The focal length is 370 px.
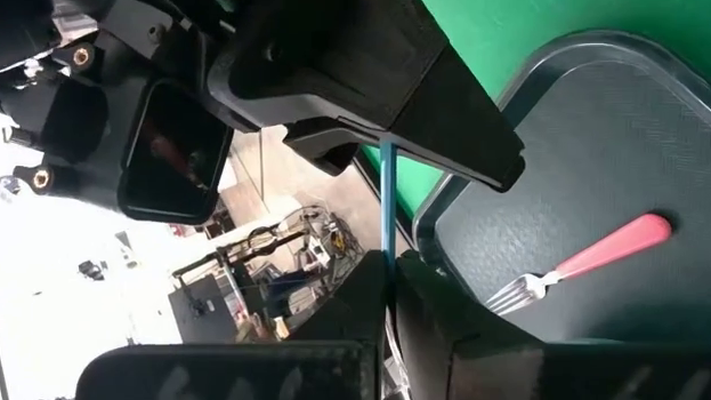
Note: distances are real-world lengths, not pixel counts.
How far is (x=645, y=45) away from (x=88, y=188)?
26.7 cm

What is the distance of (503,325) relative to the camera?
6.4 cm

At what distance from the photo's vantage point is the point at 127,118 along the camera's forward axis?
0.11 metres

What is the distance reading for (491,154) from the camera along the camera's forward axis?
102 millimetres

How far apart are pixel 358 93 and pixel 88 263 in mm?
4942

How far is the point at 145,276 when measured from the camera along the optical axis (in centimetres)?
418.8

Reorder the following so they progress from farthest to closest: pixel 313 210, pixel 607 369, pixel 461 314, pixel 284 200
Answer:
pixel 284 200 > pixel 313 210 > pixel 461 314 > pixel 607 369

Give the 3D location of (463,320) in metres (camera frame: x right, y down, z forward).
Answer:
(0.019, 0.021, 0.065)

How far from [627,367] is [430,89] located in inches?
3.14

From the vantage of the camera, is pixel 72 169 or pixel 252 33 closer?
pixel 252 33

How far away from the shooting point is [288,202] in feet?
14.54

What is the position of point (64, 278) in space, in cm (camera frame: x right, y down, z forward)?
(-306.3, 82.2, 384.8)

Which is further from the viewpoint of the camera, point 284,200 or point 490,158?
point 284,200

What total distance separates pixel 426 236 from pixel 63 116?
1.362 feet

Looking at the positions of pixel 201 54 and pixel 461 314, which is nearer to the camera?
pixel 461 314

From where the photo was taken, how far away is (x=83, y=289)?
12.743ft

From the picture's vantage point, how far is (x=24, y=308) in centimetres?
361.2

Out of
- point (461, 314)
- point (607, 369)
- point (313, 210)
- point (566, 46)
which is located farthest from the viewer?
point (313, 210)

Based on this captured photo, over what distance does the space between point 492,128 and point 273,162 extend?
4.32 metres

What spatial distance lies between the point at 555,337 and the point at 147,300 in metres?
4.59

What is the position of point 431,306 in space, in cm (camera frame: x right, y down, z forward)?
(1.5, 2.0, 7.0)

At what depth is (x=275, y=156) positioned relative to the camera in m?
4.10

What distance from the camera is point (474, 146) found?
0.10m
